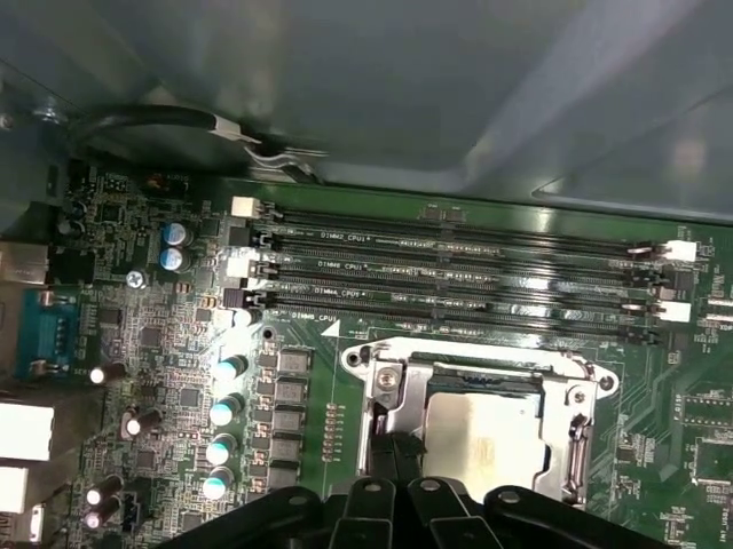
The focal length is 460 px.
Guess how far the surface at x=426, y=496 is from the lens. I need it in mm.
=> 110
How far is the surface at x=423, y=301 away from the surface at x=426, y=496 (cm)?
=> 7.2
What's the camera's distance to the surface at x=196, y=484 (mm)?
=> 166
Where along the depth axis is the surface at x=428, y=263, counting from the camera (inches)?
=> 6.5
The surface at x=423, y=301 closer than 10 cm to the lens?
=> Nope.
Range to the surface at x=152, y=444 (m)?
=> 0.166
